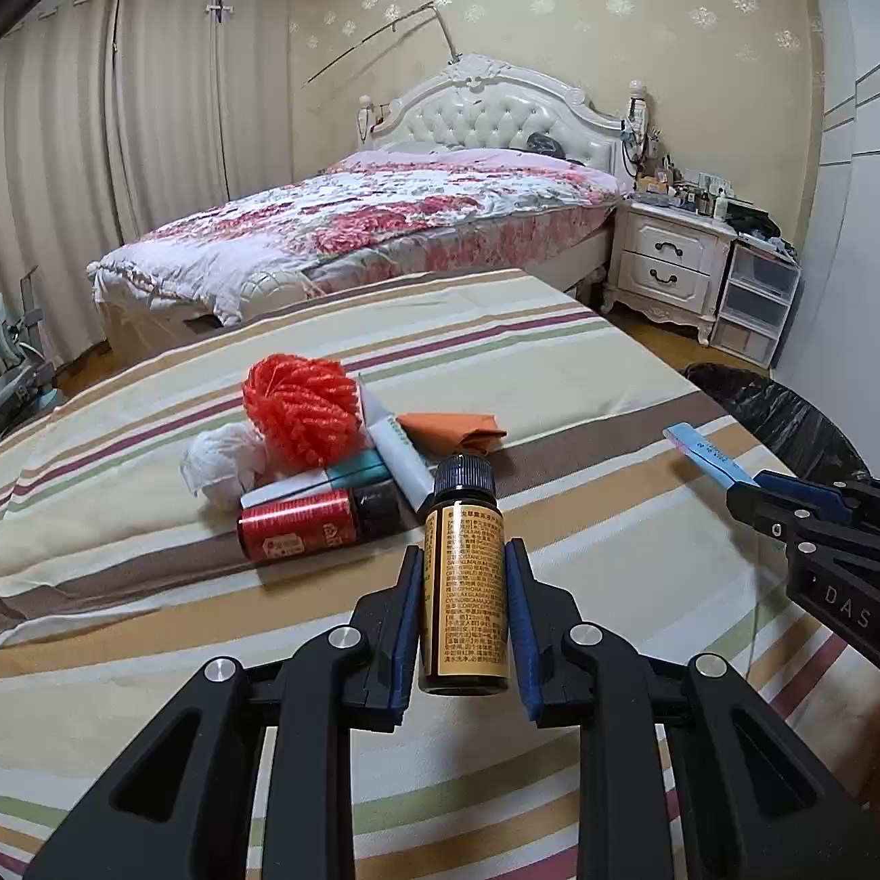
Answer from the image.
Q: If this photo were converted to a disparity image with closer points shown lighter, which would be darker, the white tube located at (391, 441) or the brown bottle located at (463, 646)?
A: The white tube
Q: Relative to the brown bottle located at (463, 646), does the white tube belong to the background or the foreground of the shot?
A: The background
